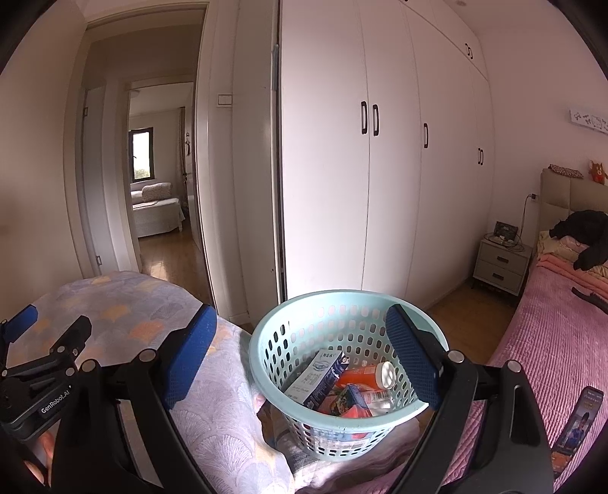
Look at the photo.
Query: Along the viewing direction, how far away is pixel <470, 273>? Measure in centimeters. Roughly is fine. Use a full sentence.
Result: Pixel <470, 273> lies at roughly 168 cm from the camera.
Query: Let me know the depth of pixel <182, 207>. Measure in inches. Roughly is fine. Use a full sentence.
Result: Pixel <182, 207> lies at roughly 141 in from the camera.
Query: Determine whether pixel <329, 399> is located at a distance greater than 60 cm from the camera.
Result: no
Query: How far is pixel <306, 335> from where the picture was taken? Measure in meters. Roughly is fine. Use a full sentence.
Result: In this image, the depth of pixel <306, 335> is roughly 0.40 m.
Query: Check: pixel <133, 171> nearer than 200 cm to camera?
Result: no
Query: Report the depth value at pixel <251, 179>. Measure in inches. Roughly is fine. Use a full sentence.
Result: Looking through the camera, pixel <251, 179> is about 34 in away.
